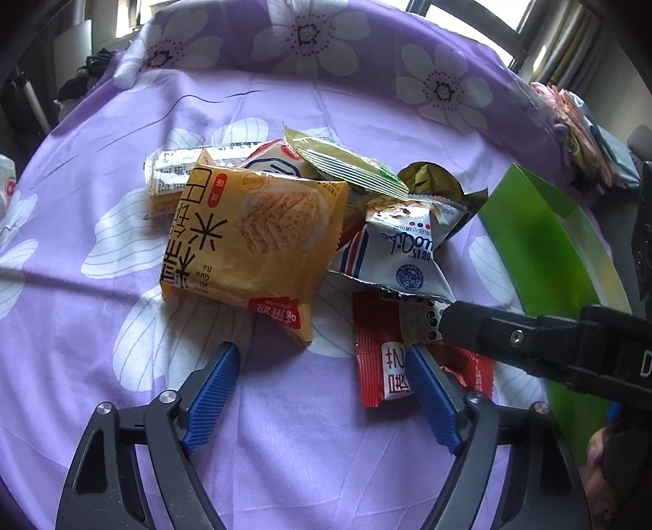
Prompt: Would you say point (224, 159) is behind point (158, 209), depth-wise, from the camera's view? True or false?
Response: True

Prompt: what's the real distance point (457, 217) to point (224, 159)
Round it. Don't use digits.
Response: Sixteen centimetres

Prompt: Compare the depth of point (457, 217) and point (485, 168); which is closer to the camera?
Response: Point (457, 217)

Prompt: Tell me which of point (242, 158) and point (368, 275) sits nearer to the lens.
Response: Point (368, 275)

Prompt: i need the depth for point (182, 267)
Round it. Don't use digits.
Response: Ten centimetres

